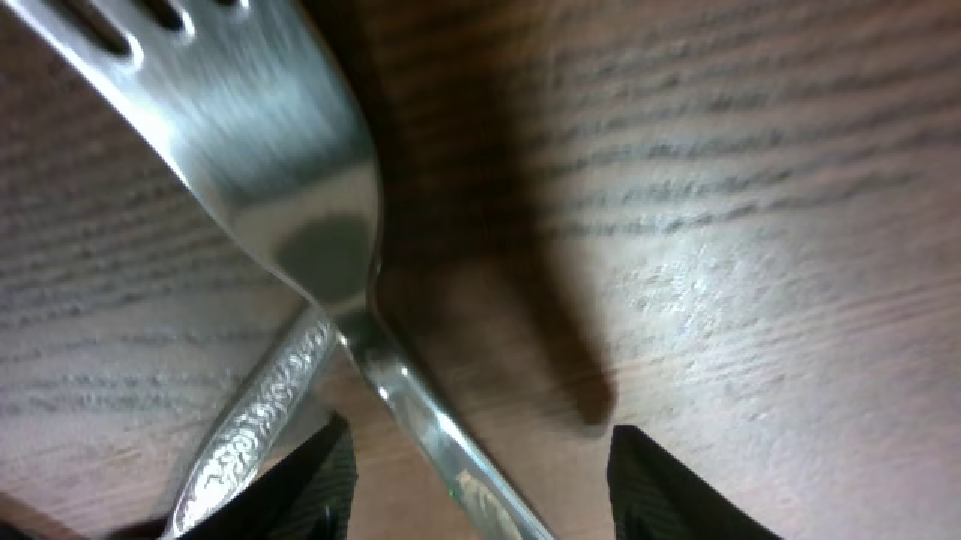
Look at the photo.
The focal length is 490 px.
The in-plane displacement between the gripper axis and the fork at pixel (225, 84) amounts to 3 cm left and 7 cm up.
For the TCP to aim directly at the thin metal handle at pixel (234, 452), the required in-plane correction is 5 cm left and 0 cm down.
